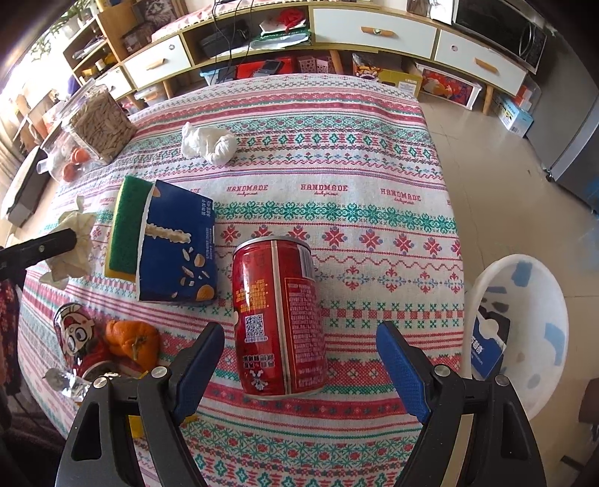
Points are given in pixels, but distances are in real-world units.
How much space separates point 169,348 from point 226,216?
12.0 centimetres

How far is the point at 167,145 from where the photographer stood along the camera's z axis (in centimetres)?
23.9

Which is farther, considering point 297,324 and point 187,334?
point 187,334

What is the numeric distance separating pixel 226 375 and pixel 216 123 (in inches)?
11.01

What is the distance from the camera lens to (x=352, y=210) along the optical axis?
0.583ft

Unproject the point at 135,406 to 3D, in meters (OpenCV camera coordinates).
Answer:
(-0.059, 0.050, 0.054)

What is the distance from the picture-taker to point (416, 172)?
19.5 cm

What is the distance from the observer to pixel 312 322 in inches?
4.48

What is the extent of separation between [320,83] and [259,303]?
12.18 inches

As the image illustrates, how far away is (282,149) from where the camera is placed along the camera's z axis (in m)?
0.210

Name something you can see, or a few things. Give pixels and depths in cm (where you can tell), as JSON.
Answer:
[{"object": "red drink can", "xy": [279, 318], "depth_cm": 10.7}, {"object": "blue snack box", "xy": [175, 244], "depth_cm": 13.8}, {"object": "white bin", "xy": [516, 330]}, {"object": "blue pack", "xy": [486, 348], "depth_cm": 20.2}]

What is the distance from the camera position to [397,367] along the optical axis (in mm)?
85

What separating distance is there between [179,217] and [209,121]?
182 millimetres

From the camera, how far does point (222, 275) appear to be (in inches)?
6.68

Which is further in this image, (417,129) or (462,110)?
(462,110)

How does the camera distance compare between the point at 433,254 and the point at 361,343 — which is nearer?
the point at 361,343

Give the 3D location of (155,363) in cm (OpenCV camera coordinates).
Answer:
(-11.7, 8.0, 14.6)

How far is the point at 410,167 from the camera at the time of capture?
0.646 feet
